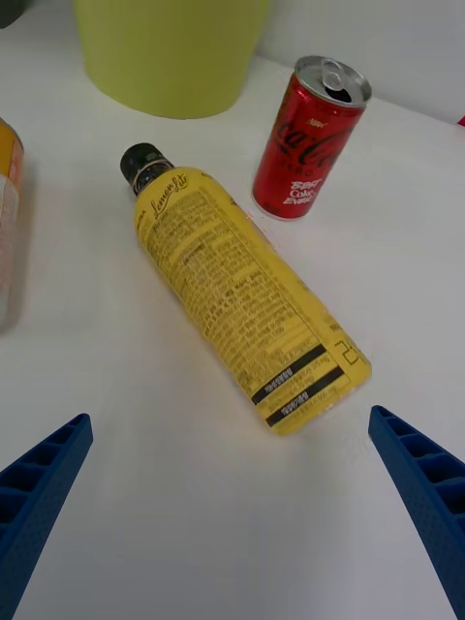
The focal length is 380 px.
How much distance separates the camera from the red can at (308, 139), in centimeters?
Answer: 24.7 centimeters
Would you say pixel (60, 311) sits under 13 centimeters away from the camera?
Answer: nope
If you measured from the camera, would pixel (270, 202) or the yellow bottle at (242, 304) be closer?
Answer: the yellow bottle at (242, 304)
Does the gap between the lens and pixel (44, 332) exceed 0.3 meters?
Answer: nope
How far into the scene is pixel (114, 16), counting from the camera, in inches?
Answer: 11.1 inches
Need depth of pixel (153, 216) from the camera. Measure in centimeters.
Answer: 21.9 centimeters
